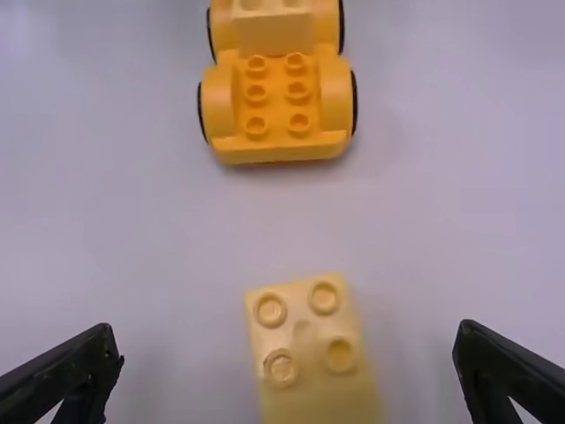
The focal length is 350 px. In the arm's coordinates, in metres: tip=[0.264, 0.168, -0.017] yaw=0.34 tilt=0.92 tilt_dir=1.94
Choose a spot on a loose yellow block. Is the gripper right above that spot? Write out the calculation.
Loose yellow block: at (305, 335)
Where the gripper would land: (286, 344)
Offset right in the picture: about 0.005 m
Offset up in the picture: about 0.002 m
Picture right, in the arm's axes = (cos(yaw), sin(yaw)) = (cos(0.34), sin(0.34)) = (0.943, 0.333)
Picture up, in the arm's axes = (-sin(yaw), cos(yaw)) = (-0.333, 0.943)
Move = offset right * picture right + offset up * picture up = 0.005 * (0.943, 0.333) + 0.002 * (-0.333, 0.943) = (0.004, 0.004) m
Goal = tip + move = (0.264, 0.168) + (0.004, 0.004) = (0.268, 0.172) m
Length of the move = sqrt(0.004^2 + 0.004^2) = 0.006 m
Lined up (within 0.02 m)? 0.006 < 0.02, so yes
